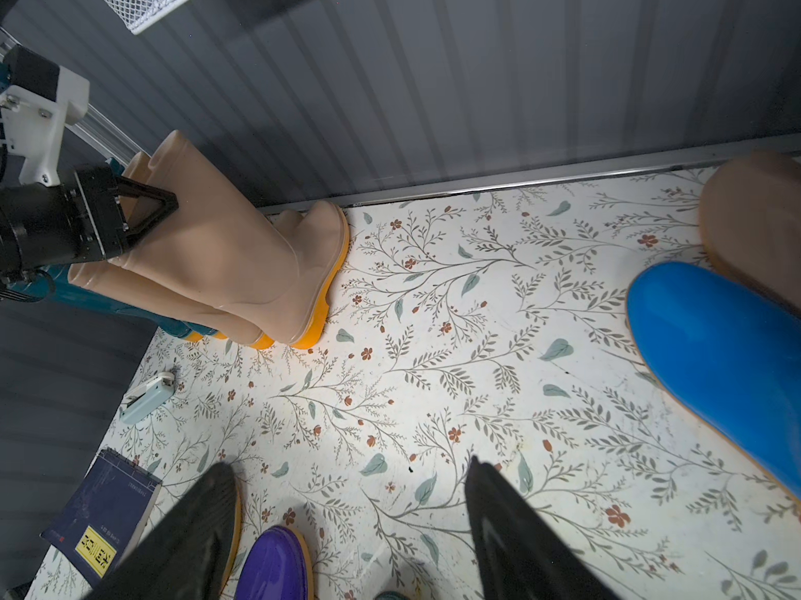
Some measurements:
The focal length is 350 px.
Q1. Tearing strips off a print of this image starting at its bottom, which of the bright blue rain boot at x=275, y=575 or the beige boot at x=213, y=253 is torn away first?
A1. the bright blue rain boot

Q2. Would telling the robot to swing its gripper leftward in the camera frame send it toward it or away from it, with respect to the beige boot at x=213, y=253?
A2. toward it

